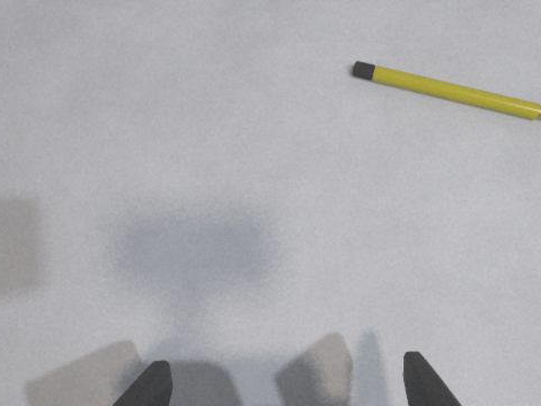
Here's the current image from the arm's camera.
Q: Please state the horizontal and vertical adjustment that aligns the gripper's axis with the spot at (316, 115). (in mm) A rough figure will do. Reply in plain English.
A: I'd say 12 millimeters right and 58 millimeters up.
Q: Please state the horizontal and vertical adjustment that aligns the gripper's axis with the pen. (in mm) A rough figure will do. Reply in plain English.
A: I'd say 83 millimeters right and 70 millimeters up.
Q: Please state the horizontal and vertical adjustment that aligns the gripper's axis with the spot at (30, 382). (in mm) A rough figure will do. Reply in plain English.
A: I'd say 105 millimeters left and 30 millimeters down.
